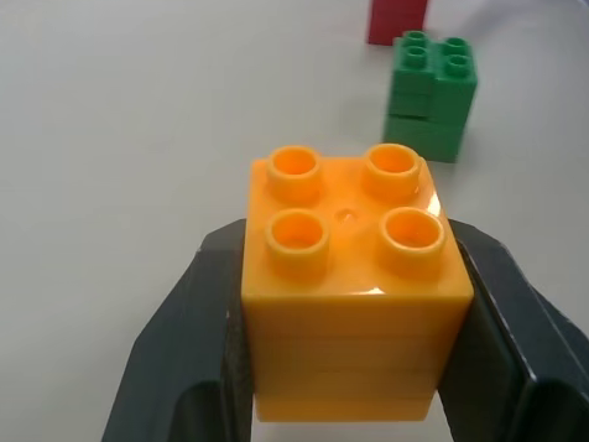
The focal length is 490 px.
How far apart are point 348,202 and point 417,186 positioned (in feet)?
0.041

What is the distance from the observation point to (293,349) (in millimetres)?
76

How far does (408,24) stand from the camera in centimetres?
26.1

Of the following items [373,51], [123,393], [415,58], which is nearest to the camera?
[123,393]

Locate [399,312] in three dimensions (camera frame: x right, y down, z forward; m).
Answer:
(0.015, 0.013, 0.069)

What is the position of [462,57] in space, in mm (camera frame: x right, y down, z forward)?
(64, -63, 185)

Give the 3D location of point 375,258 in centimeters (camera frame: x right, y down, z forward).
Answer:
(1.2, 0.5, 7.2)

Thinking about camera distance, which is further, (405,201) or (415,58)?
(415,58)

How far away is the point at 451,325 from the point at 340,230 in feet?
0.069

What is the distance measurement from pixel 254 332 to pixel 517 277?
0.039 m

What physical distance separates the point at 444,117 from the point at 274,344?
0.142 metres

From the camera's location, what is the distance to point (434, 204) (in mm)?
80

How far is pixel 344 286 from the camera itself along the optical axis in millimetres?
69

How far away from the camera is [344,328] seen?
0.237ft

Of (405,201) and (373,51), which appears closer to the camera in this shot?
(405,201)

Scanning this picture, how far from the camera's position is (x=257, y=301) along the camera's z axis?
68 millimetres

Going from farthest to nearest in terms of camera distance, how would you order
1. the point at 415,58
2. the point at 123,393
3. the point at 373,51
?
the point at 373,51 → the point at 415,58 → the point at 123,393

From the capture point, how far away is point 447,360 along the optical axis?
78mm

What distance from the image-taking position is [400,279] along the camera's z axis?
0.228 feet

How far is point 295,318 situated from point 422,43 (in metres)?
0.159

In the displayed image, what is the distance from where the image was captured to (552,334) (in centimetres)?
6.2
